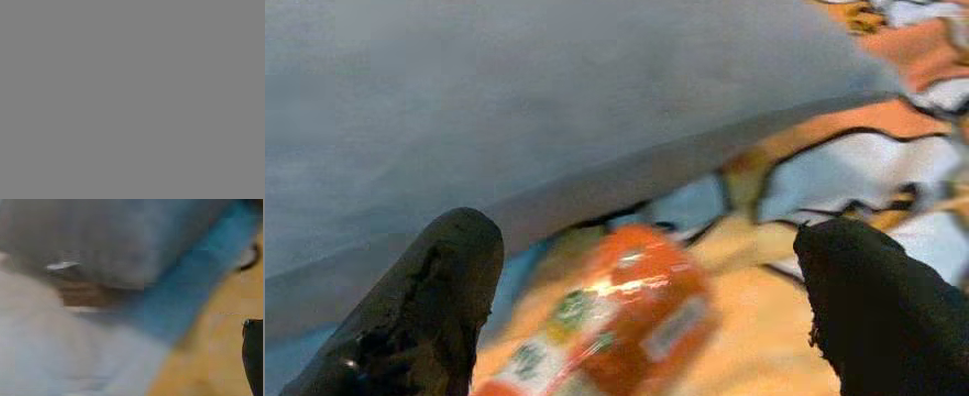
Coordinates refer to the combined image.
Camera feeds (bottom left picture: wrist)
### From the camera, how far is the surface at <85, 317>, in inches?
16.2 inches

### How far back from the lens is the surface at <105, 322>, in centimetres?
40.0 centimetres

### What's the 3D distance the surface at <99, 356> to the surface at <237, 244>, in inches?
7.2 inches

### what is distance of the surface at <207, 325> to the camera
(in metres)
0.353 metres

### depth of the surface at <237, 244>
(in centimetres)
43.7 centimetres

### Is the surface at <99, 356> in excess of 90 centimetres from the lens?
no

